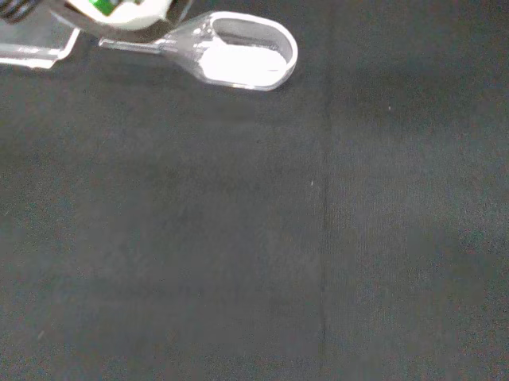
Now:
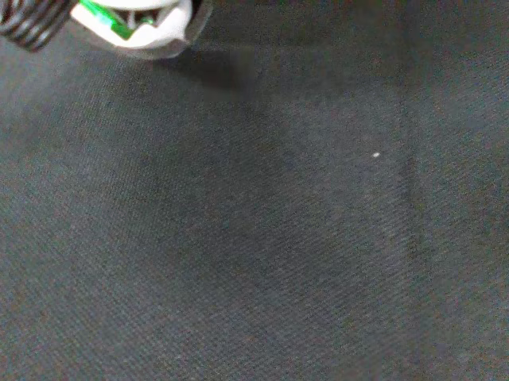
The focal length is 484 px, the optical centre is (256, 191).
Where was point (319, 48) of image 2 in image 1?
[287, 122]
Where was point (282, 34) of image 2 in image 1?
[269, 113]
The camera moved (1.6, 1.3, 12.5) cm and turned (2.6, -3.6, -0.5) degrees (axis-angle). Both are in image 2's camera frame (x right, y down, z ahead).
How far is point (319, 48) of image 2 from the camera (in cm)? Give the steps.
In image 1: (287, 122)
Lens distortion: small
With the camera's turn undone = (287, 122) rotated by (-2.6, 3.6, 0.5) degrees = (318, 144)
Disparity in y = 144 - 48 = 96 px
Pixels from centre = 144 - 191 = -47 px
Depth = (focal length · move down - pixels from centre · move ahead) / disparity = (484 · 1.3 - (-47) · 12.5) / 96 = (629.2 - (-587.5)) / 96 = 1216.7 / 96 = 12.7 cm
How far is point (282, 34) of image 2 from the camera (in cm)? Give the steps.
In image 1: (269, 113)
Lens distortion: small
With the camera's turn undone = (269, 113) rotated by (-2.6, 3.6, 0.5) degrees = (300, 135)
Disparity in y = 135 - 34 = 101 px
Pixels from centre = 135 - 191 = -56 px
Depth = (focal length · move down - pixels from centre · move ahead) / disparity = (484 · 1.3 - (-56) · 12.5) / 101 = (629.2 - (-700)) / 101 = 1329.2 / 101 = 13.2 cm
